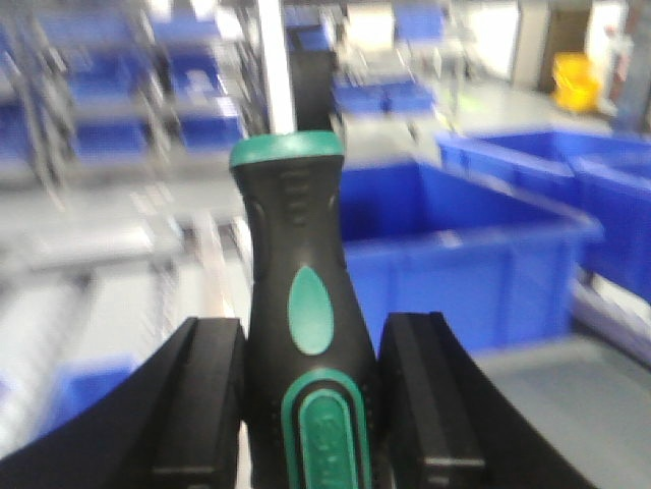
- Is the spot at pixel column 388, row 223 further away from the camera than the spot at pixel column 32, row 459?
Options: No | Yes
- Yes
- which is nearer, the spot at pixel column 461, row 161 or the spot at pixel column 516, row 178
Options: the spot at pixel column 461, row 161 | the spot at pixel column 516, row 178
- the spot at pixel column 516, row 178
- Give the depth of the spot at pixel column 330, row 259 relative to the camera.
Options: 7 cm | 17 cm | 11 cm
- 11 cm
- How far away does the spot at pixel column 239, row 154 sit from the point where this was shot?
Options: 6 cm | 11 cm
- 11 cm
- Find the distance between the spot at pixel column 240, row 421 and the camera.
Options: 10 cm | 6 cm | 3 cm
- 10 cm
